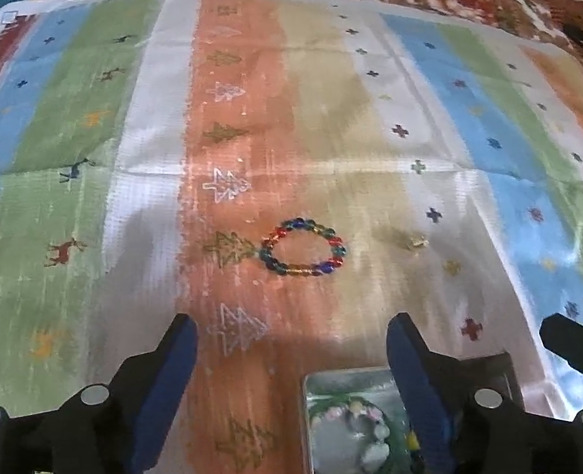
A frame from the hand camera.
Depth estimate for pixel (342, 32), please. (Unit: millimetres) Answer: The depth is 525 millimetres.
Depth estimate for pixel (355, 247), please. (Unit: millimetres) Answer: The depth is 322 millimetres.
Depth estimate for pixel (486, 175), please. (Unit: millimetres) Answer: The depth is 388 millimetres.
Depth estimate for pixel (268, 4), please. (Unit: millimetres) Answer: The depth is 543 millimetres.
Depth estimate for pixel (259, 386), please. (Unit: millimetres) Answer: The depth is 247 millimetres.
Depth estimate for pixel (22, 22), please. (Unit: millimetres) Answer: The depth is 466 millimetres.
